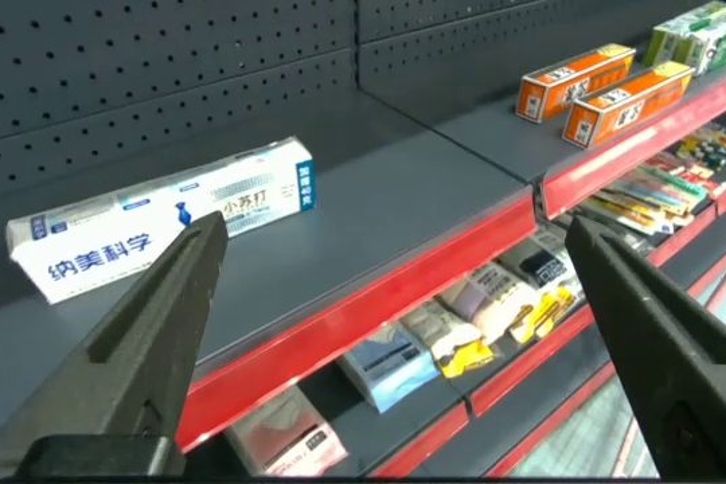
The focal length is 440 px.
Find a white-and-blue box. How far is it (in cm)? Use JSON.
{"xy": [386, 365], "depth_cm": 71.7}
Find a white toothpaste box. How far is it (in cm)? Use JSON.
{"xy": [81, 244], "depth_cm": 31.7}
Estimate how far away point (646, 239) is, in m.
0.979
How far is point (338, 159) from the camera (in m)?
0.478
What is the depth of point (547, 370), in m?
1.188
